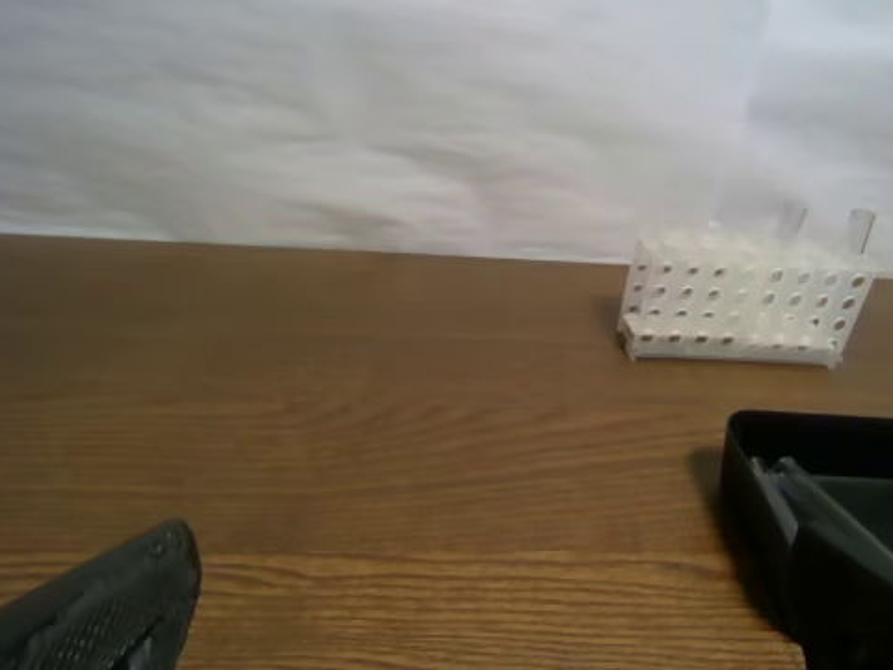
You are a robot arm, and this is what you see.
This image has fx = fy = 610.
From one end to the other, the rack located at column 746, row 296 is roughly 188 millimetres.
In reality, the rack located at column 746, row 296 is 101 millimetres wide.
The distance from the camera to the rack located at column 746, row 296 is 467 millimetres.
